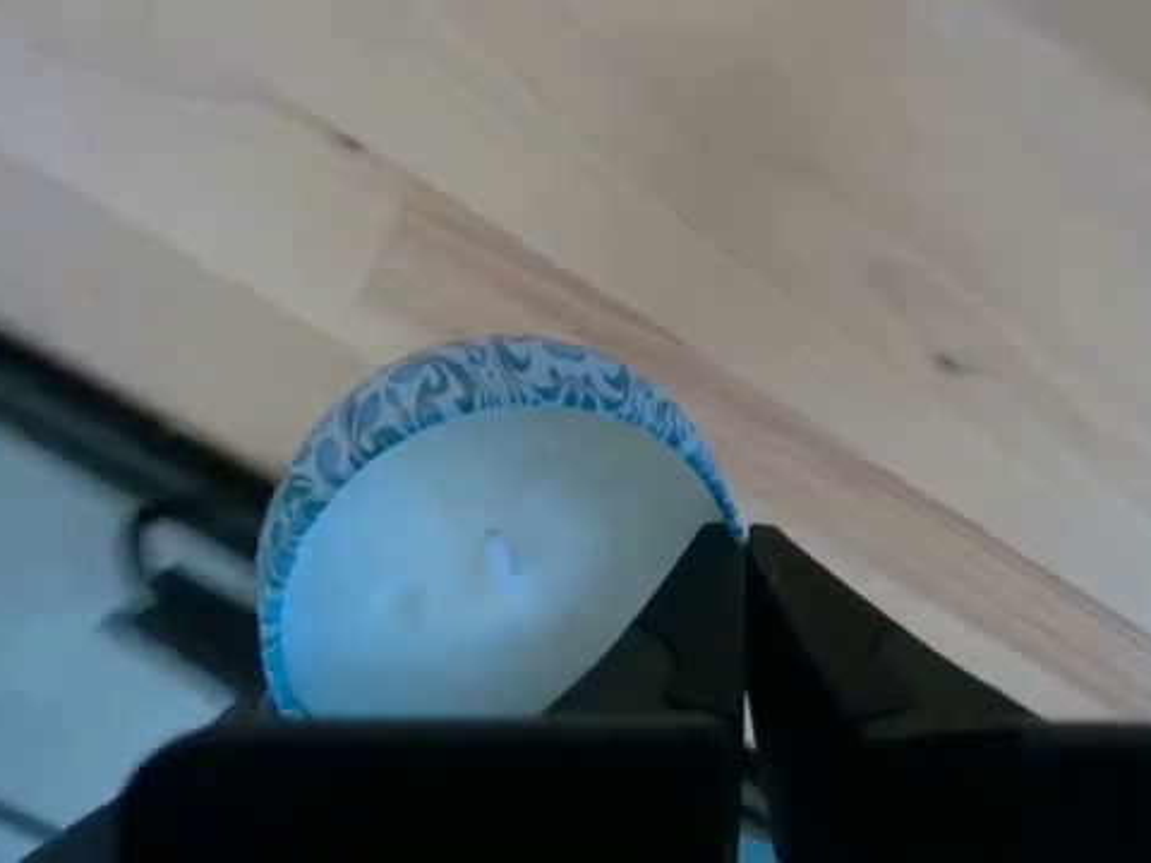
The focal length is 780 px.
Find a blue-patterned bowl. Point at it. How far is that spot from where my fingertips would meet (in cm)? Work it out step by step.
Where the fingertips would meet: pixel (749, 562), depth ≈ 10.9 cm
Blue-patterned bowl: pixel (502, 490), depth ≈ 10.2 cm
Ahead = object depth − fingertip depth = 10.2 − 10.9 = -0.7 cm
Right of the fingertips ≈ -3.3 cm
Down from the fingertips ≈ -1.1 cm
Distance = √(ahead² + right² + down²) = √((-0.7)² + (-3.3)² + (-1.1)²) = 3.5 cm
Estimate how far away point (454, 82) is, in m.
0.166
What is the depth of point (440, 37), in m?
0.162
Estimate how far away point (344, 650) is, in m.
0.101
